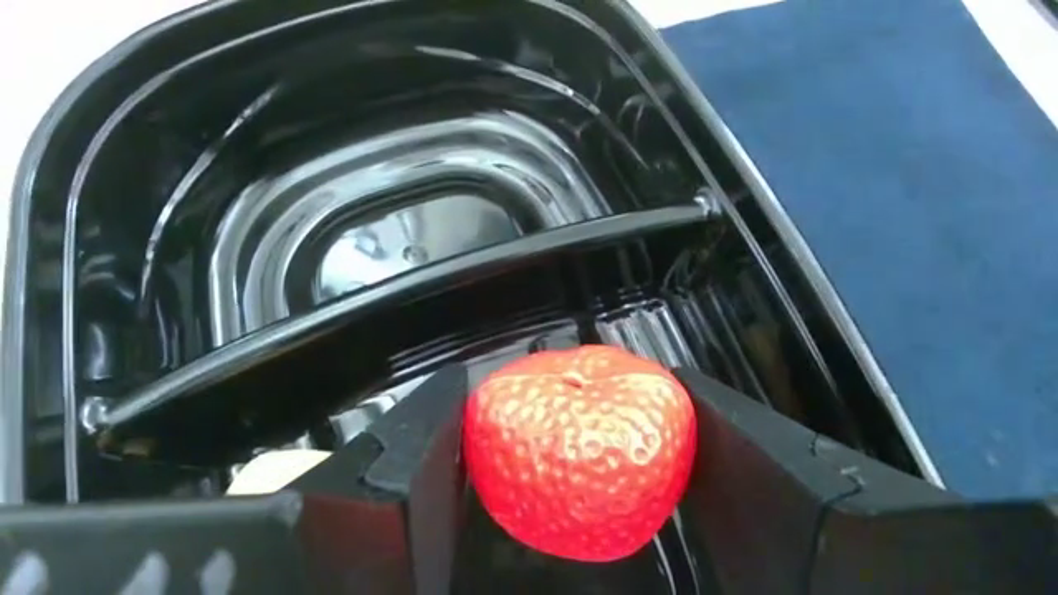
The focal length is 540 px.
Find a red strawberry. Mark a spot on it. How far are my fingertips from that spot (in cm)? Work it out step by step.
Where the fingertips would meet: at (582, 395), depth ≈ 11.0 cm
Red strawberry: at (579, 423), depth ≈ 7.8 cm
Forward = object depth - fingertip depth = 7.8 - 11.0 = -3.2 cm
Right of the fingertips ≈ -0.3 cm
Down from the fingertips ≈ -0.1 cm
Straight-line distance = sqrt(forward^2 + right^2 + down^2) = sqrt((-3.2)^2 + (-0.3)^2 + (-0.1)^2) = 3.2 cm
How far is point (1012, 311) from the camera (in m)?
0.146
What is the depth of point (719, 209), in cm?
12.3
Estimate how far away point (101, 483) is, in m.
0.104
